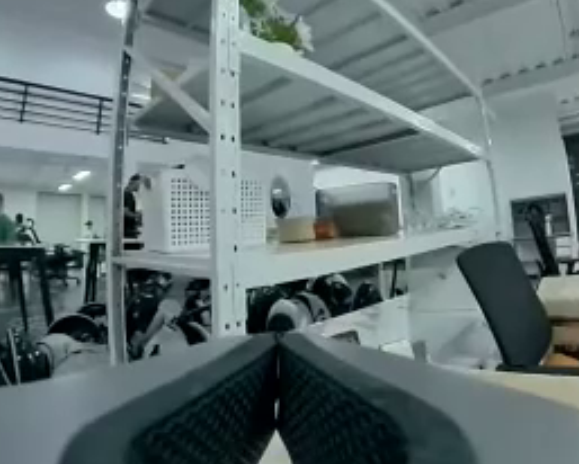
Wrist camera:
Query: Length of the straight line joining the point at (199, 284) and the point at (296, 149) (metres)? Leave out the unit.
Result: 0.996
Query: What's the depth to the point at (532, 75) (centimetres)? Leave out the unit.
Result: 354.9
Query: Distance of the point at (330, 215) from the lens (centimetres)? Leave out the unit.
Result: 165.3
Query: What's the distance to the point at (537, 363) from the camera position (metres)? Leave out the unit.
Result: 0.986
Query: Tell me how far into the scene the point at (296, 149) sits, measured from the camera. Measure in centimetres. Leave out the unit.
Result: 153.3
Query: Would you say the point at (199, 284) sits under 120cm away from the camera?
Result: nope
